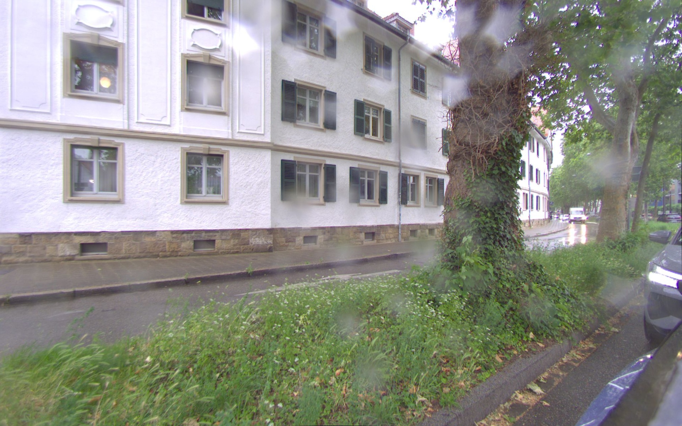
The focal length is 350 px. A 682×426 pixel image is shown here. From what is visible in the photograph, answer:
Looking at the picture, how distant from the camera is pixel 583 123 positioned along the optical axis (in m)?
18.8

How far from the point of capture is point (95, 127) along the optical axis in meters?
10.6

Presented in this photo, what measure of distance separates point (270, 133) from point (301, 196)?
2.66 m

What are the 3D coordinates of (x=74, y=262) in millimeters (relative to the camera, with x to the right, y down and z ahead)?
(-7545, 1502, 10171)

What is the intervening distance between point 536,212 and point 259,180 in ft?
113

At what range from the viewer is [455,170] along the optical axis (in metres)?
5.04

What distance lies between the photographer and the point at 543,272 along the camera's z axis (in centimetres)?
667

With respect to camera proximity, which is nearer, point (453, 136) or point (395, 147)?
point (453, 136)

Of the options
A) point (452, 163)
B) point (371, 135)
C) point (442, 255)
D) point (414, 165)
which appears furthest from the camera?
point (414, 165)

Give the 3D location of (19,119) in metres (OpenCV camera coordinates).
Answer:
(-8.84, -2.40, 9.83)

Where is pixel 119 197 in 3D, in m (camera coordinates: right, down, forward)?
(-6.66, -0.32, 10.86)

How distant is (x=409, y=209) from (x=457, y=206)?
44.6 ft

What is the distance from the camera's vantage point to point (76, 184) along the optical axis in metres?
10.9

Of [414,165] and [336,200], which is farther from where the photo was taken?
[414,165]

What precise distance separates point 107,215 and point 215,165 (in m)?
3.59

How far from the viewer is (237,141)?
40.3 feet

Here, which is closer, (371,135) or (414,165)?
(371,135)

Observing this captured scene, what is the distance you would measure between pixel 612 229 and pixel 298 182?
35.0 feet

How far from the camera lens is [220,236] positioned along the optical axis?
12.0m

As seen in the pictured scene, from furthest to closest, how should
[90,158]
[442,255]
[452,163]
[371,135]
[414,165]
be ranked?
[414,165] → [371,135] → [90,158] → [452,163] → [442,255]

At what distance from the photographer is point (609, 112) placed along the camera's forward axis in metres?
11.6

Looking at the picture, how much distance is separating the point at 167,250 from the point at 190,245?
714mm

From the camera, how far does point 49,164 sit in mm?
10190
